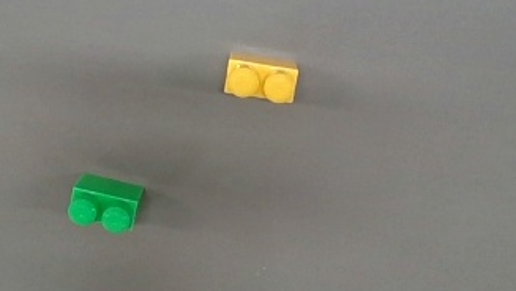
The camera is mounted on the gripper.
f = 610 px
Prompt: Were the green brick at (x=108, y=201) and the small orange-yellow plastic two-stud block at (x=251, y=75) swapped, would the camera then see the small orange-yellow plastic two-stud block at (x=251, y=75) to the left or right of the green brick at (x=108, y=201)?
[A] left
[B] right
Response: A

Prompt: In this frame rotated by 180 degrees, is the green brick at (x=108, y=201) to the right or left of the small orange-yellow plastic two-stud block at (x=251, y=75)?
[A] left
[B] right
Response: B

